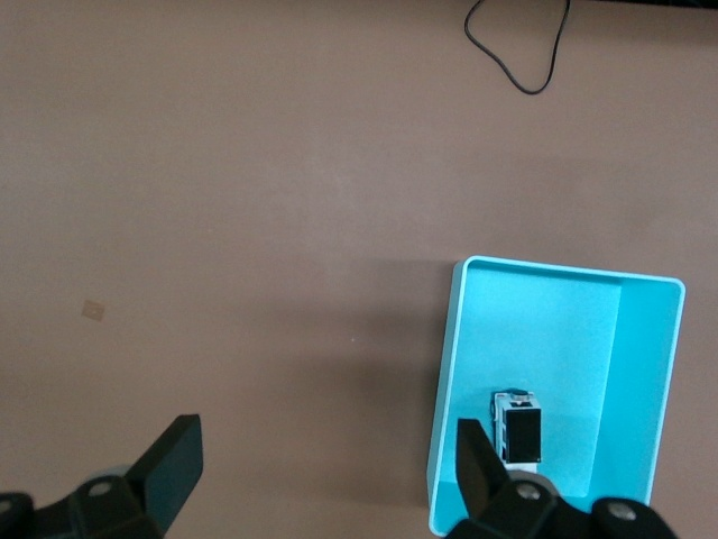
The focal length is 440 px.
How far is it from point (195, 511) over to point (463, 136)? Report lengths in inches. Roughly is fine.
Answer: Just about 25 inches.
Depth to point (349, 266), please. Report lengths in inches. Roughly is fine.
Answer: 23 inches.
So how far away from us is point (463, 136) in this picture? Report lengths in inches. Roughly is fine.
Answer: Somewhere near 22 inches.
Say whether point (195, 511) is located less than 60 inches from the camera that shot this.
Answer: yes
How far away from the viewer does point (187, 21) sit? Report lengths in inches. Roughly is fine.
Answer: About 22 inches from the camera.
